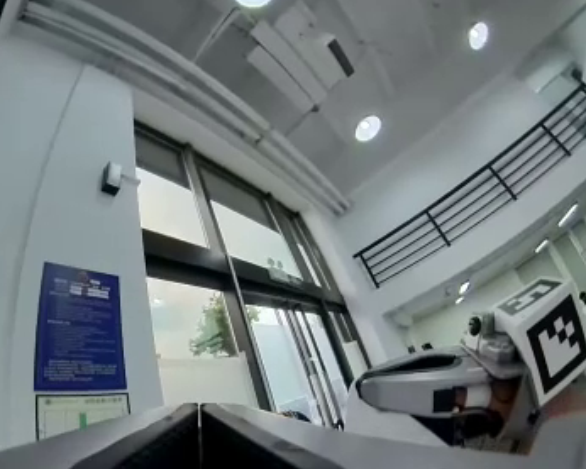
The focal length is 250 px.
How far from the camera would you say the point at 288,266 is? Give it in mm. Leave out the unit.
3526

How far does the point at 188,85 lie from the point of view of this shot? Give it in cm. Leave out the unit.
267.8

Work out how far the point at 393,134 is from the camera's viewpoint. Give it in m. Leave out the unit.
5.795

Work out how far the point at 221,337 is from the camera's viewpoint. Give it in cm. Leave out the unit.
163.7

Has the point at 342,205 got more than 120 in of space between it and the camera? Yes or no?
Yes.

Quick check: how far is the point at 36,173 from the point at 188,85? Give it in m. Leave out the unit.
2.402

